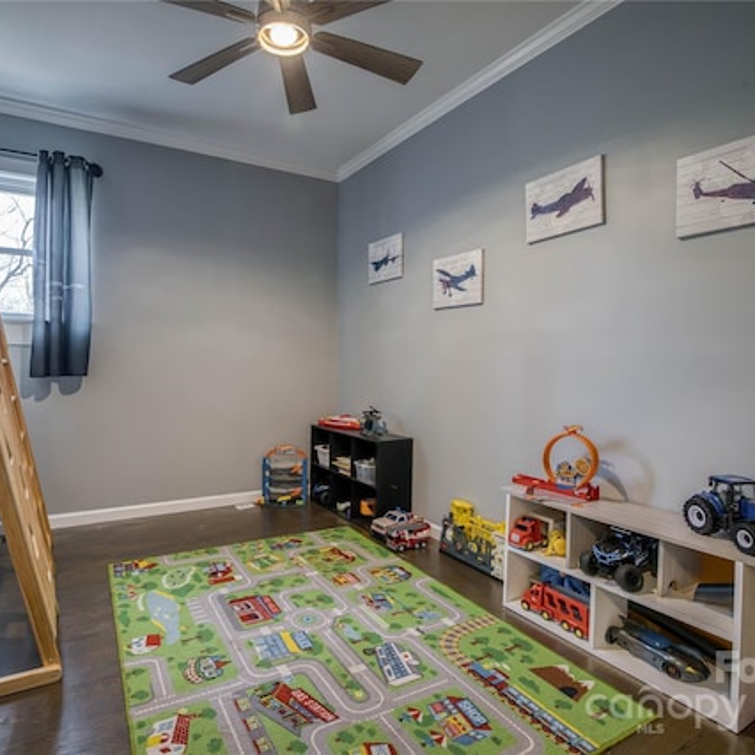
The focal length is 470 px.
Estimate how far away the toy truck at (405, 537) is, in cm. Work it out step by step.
Edges: (384, 540), (431, 532)
True span: about 29.1 cm
Span in the image = sqrt((431 - 384)^2 + (540 - 532)^2) = 48 px
Depth = focal length * true span / span in the image = 470 * 29.1 / 48 = 284.9 cm
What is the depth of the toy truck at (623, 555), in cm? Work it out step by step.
Edges: (585, 549), (653, 577)
True span: about 28.1 cm
Span in the image = sqrt((653 - 585)^2 + (577 - 549)^2) = 74 px
Depth = focal length * true span / span in the image = 470 * 28.1 / 74 = 178.5 cm
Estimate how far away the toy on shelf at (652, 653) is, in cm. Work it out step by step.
Edges: (608, 627), (709, 677)
True span: about 40.2 cm
Span in the image = sqrt((709 - 608)^2 + (677 - 627)^2) = 113 px
Depth = focal length * true span / span in the image = 470 * 40.2 / 113 = 167.2 cm
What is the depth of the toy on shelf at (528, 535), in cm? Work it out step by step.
Edges: (508, 533), (548, 533)
True span: about 18.7 cm
Span in the image = 548 - 508 = 40 px
Depth = focal length * true span / span in the image = 470 * 18.7 / 40 = 219.7 cm
